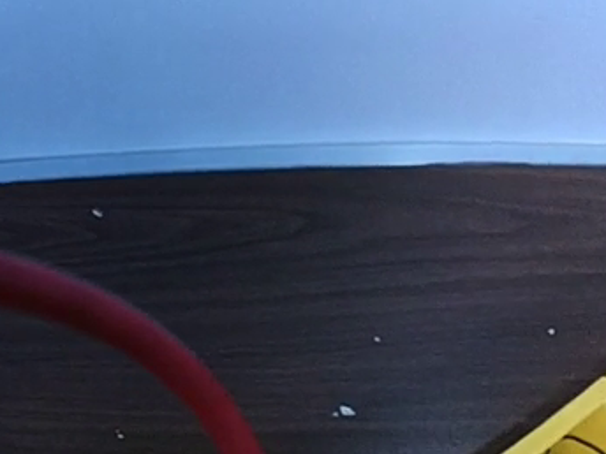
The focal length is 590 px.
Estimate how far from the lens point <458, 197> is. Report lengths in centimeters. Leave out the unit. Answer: 40.4
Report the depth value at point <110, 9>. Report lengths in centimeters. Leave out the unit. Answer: 33.8
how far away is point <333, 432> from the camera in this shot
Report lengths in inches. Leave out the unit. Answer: 12.2
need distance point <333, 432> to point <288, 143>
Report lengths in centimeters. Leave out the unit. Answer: 21.9
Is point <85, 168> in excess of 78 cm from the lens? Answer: no
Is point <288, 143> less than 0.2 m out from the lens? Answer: no
